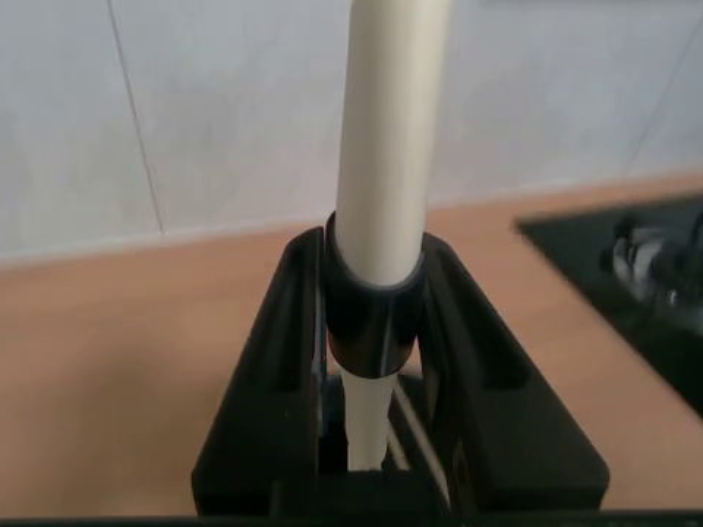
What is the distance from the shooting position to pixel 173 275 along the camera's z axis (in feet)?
1.884

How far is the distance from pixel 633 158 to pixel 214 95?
74.4cm

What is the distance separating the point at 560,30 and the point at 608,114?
20.4 centimetres

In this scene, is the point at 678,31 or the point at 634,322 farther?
the point at 678,31

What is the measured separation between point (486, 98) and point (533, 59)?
0.079m

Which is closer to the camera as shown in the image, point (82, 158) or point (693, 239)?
point (82, 158)

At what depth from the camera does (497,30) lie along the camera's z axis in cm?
62.1

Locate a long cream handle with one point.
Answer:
(390, 116)

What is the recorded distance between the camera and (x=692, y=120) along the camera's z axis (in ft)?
2.836

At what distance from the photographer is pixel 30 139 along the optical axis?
0.529m

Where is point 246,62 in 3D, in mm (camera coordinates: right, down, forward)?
(-123, -234, 549)

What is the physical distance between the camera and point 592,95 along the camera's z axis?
0.745m

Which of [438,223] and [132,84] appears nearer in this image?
[132,84]

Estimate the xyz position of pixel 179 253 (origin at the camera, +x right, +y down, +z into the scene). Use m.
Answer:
(-0.224, -0.012, 0.607)

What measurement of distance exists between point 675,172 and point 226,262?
0.881 metres

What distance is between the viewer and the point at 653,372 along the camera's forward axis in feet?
1.761

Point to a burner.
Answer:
(684,271)

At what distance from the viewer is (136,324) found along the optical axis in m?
0.510

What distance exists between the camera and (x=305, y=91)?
595 millimetres
